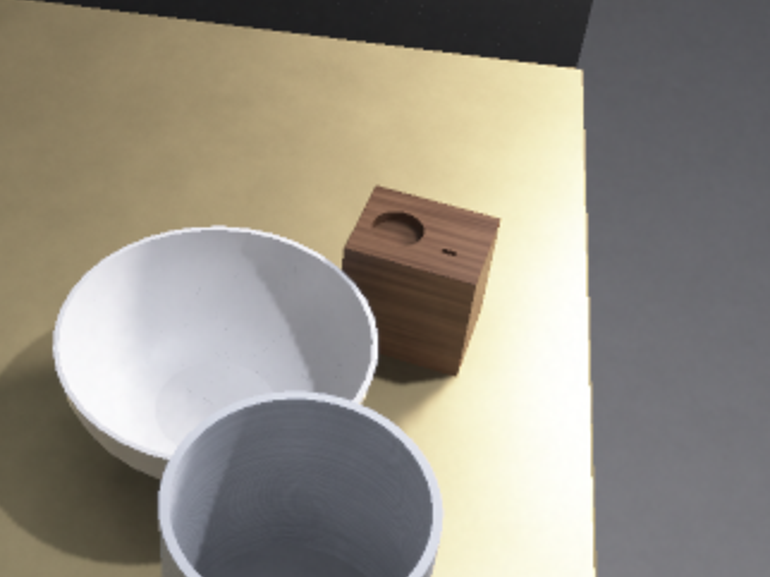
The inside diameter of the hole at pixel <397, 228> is 3.1 cm.
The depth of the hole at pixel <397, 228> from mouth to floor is 0.8 cm.
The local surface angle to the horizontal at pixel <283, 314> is 50 deg.
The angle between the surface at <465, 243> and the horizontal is 1 deg.
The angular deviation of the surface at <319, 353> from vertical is 42 deg.
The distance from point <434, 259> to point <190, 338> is 15.5 cm.
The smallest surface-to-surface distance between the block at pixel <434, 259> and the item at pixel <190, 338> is 0.4 cm.
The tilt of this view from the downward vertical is 46 deg.
